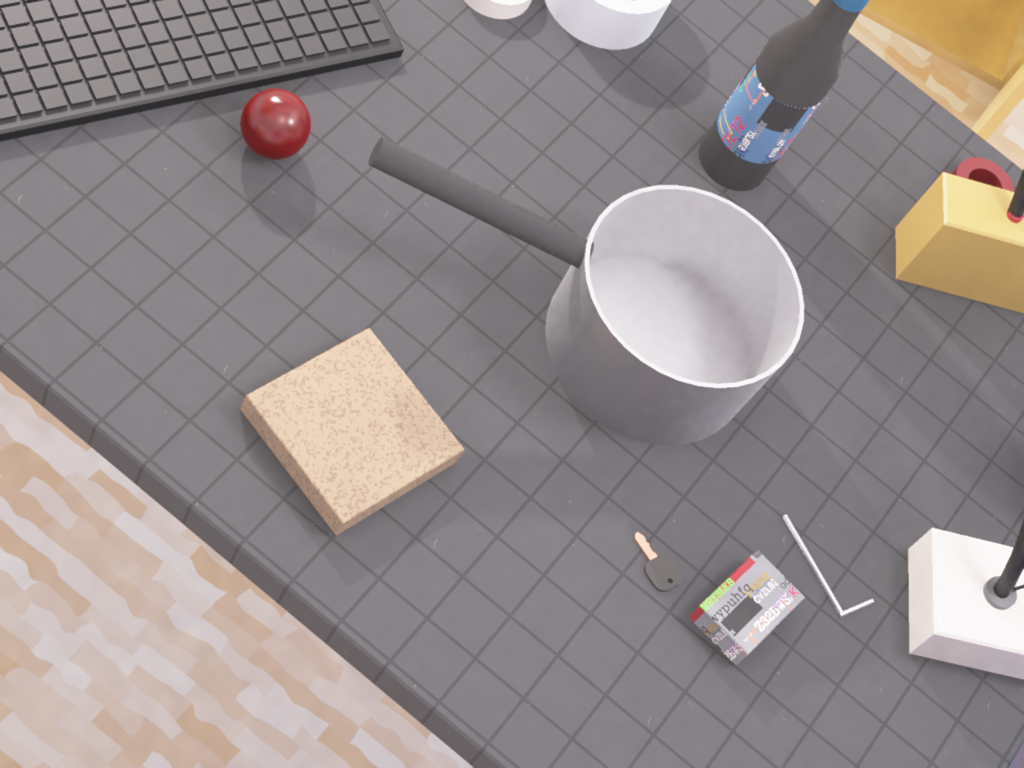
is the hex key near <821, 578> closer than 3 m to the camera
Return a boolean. True
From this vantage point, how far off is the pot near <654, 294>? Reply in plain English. 1.63 m or so.
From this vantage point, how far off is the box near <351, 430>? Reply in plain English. It's 1.47 m away.
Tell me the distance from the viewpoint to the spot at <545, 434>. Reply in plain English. Looks like 1.55 m.
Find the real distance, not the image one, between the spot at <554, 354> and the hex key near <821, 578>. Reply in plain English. It comes to 0.26 m.
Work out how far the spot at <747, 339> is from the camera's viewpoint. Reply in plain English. Its depth is about 1.63 m.
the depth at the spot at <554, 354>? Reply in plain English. Depth: 1.57 m.
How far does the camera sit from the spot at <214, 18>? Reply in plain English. Close to 1.61 m.
